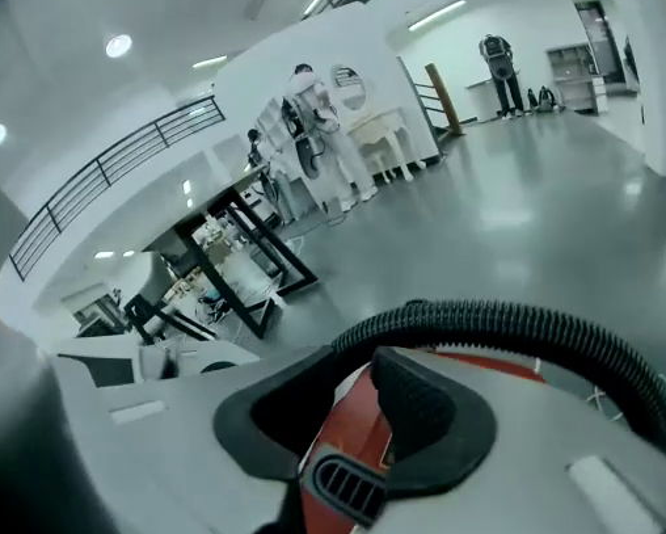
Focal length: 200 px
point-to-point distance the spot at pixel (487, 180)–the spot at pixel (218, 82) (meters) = 5.9
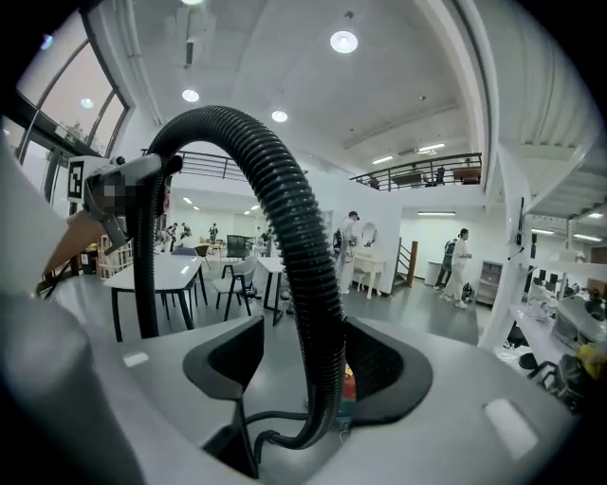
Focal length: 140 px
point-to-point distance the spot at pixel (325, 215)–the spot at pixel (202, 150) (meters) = 5.1
